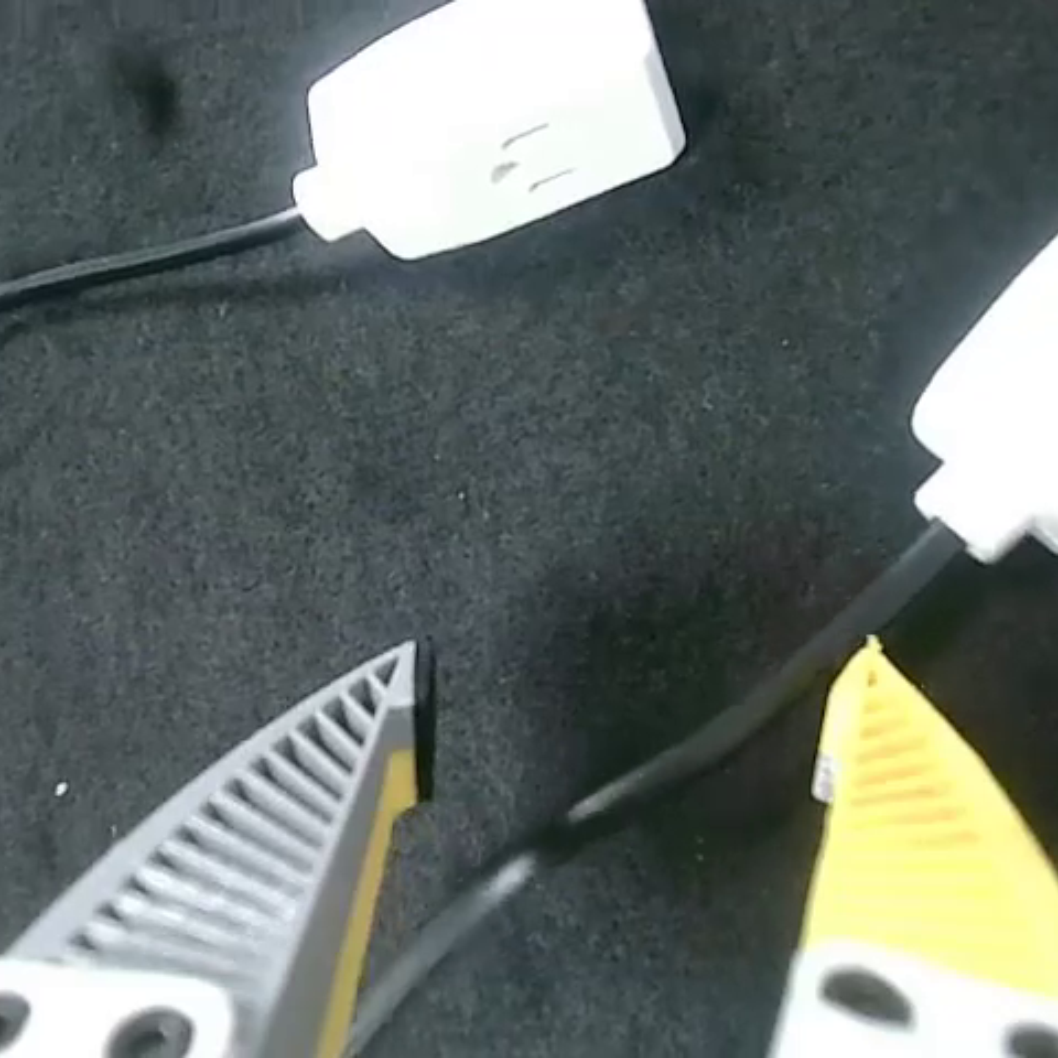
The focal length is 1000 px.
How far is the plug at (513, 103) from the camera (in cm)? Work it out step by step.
Actual span: about 5.5 cm
Edges: (293, 188), (657, 48)
Apparent span = sqrt((657 - 293)^2 + (188 - 48)^2) = 390 px
Depth = focal length * actual span / apparent span = 1000 * 5.5 / 390 = 14.1 cm
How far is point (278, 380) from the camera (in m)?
0.168
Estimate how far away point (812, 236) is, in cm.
14.4
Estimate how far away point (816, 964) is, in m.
0.075
